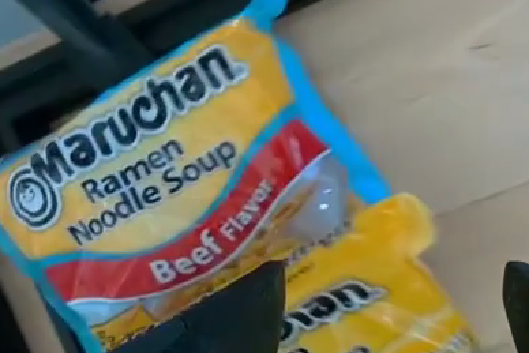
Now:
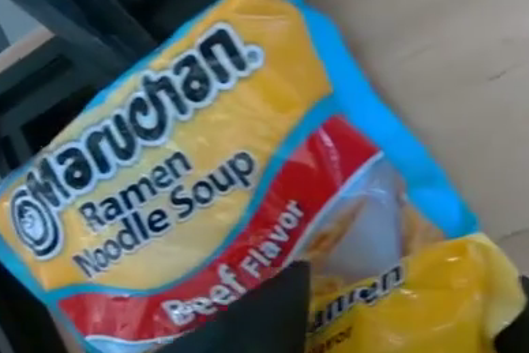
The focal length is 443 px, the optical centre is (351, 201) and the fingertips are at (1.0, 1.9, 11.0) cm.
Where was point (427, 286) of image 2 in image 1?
[368, 230]
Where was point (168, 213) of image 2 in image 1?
[160, 188]
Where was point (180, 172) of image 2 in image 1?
[173, 156]
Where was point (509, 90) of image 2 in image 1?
[420, 112]
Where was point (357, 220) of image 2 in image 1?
[312, 196]
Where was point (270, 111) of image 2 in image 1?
[251, 111]
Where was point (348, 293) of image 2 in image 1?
[309, 243]
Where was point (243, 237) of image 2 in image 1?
[222, 208]
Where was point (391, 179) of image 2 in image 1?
[337, 169]
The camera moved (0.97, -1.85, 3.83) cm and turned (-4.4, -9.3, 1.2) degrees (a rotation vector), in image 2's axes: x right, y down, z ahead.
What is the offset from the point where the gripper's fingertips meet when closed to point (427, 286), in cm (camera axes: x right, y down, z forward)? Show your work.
Match in image 1: (368, 230)
Lens distortion: small
Without the rotation = (368, 230) rotated by (4.4, 9.3, -1.2) degrees = (441, 195)
Disparity in y = 195 - 286 = -91 px
Pixels from centre = 195 - 201 = -6 px
Depth = (focal length * move down - pixels from centre * move ahead) / disparity = (443 * (-1.85) - (-6) * 3.83) / (-91) = (-819.55 - (-22.98)) / (-91) = -796.57 / (-91) = 8.8 cm
Right of the camera = (x - centre x) * depth / focal length = (427 - 351) * 8.8 / 443 = 1.5 cm
Down from the camera = (y - centre y) * depth / focal length = (286 - 201) * 8.8 / 443 = 1.7 cm
Offset = (right, down, depth) - fingertips = (1.5, 1.7, 8.8) - (1.0, 1.9, 11.0) = (0.5, -0.2, -2.2) cm
Between the fingers? yes
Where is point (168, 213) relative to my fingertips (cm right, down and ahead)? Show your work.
Match in image 1: (160, 188)
Lens distortion: small
Without the rotation = (160, 188) rotated by (4.4, 9.3, -1.2) degrees = (239, 158)
Disparity in x = 239 - 168 = 71 px
Pixels from centre = 239 - 351 = -112 px
Depth = (focal length * move right - pixels from centre * move ahead) / disparity = (443 * 0.97 - (-112) * 3.83) / 71 = (429.71 - (-428.96)) / 71 = 858.67 / 71 = 12.1 cm
Right of the camera = (x - centre x) * depth / focal length = (168 - 351) * 12.1 / 443 = -5.0 cm
Down from the camera = (y - centre y) * depth / focal length = (213 - 201) * 12.1 / 443 = 0.3 cm
Offset = (right, down, depth) - fingertips = (-5.0, 0.3, 12.1) - (1.0, 1.9, 11.0) = (-6.0, -1.6, 1.1) cm
Between the fingers? no
